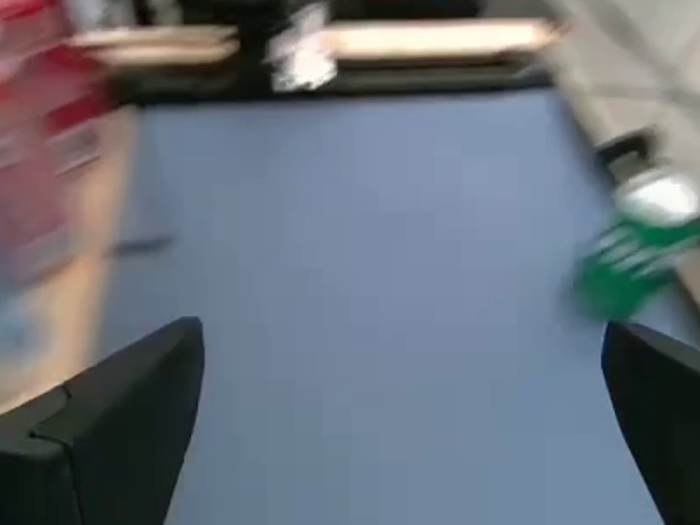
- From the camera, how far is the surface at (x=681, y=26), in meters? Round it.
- 2.64 m
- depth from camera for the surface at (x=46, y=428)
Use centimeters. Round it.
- 6 cm
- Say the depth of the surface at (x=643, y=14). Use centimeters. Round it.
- 271 cm
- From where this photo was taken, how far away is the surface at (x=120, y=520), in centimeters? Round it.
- 8 cm
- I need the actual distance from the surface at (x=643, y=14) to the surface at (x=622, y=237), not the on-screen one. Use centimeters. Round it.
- 288 cm
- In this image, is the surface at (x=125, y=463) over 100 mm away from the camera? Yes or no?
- No
